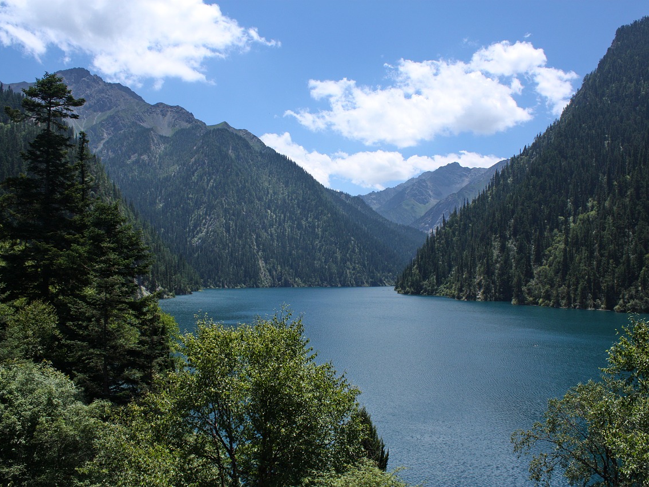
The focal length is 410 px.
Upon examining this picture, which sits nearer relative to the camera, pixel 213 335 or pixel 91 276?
pixel 213 335

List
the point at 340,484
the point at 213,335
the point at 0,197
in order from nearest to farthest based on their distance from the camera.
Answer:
1. the point at 340,484
2. the point at 213,335
3. the point at 0,197

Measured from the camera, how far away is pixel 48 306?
3494 centimetres

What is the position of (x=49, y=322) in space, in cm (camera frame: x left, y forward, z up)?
(2082, 3190, -602)

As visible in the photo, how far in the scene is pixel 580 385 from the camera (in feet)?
95.1

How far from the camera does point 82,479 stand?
2186cm

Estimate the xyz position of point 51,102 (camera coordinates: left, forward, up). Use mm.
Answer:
(25303, 39009, 13062)

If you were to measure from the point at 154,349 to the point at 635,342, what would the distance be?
1375 inches

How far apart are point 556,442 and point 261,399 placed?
20.2m

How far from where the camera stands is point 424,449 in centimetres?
3936

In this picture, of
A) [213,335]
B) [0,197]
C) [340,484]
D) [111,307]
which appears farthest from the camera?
[0,197]

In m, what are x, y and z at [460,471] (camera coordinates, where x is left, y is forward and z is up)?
(-11.80, 35.18, -19.81)

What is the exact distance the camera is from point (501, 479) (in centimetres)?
3388

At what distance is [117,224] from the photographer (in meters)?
38.1

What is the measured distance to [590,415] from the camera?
25204 mm

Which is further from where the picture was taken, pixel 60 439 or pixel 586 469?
pixel 586 469

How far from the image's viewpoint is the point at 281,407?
73.0ft

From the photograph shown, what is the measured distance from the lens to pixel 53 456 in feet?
68.8

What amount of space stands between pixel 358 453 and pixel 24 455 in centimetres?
1803

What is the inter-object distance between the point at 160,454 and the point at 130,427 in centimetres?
651

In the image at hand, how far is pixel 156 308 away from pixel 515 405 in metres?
43.3

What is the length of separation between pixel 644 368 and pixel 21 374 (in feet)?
111

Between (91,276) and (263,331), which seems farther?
(91,276)
